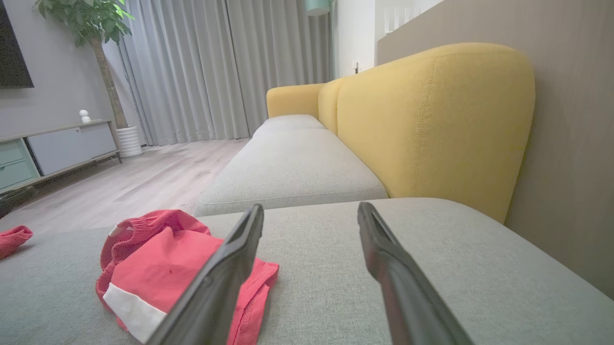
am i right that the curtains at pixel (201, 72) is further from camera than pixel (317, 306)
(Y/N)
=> Y
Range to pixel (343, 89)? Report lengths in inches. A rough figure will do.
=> 56 inches
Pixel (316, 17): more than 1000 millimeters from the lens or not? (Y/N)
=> Y
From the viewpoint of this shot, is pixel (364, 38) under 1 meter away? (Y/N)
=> N
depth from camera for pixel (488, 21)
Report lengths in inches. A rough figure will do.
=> 26 inches
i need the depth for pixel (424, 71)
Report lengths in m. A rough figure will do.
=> 0.54 meters
